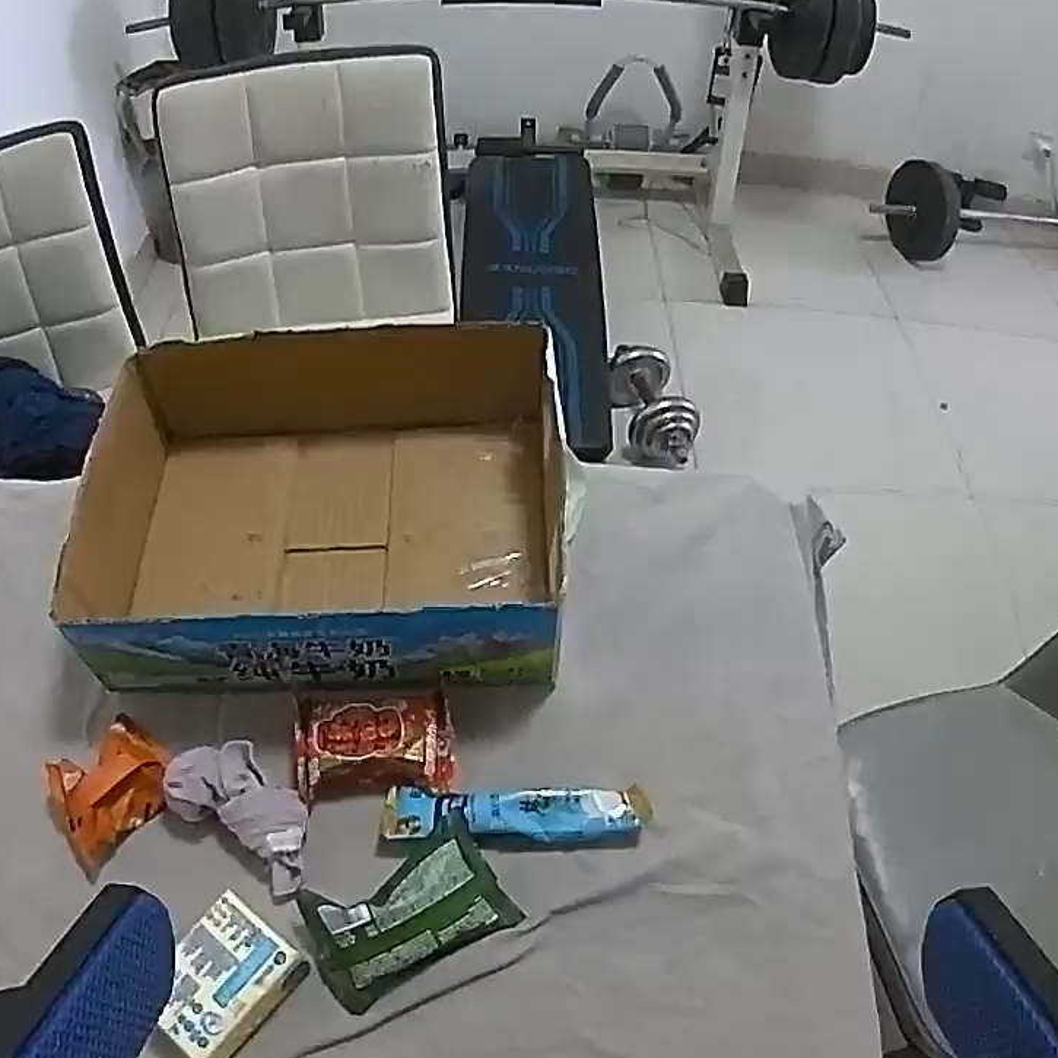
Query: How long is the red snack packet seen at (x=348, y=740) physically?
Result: Approximately 4.0 inches.
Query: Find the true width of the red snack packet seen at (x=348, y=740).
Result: Close to 2.3 inches.
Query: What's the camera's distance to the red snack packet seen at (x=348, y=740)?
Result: The depth is 21.9 inches.
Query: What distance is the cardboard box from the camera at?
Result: 26.5 inches.
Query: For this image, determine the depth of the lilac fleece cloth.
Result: Its depth is about 20.5 inches.
